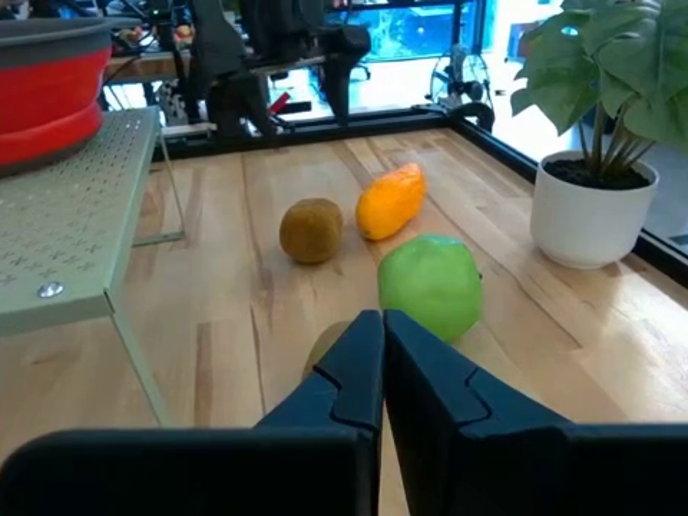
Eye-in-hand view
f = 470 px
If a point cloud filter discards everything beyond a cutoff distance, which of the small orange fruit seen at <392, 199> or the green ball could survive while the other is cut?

The green ball.

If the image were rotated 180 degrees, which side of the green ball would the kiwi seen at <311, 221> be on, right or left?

Right.

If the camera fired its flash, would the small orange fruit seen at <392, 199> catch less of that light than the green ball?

Yes.

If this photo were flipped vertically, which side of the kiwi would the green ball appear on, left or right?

Right.

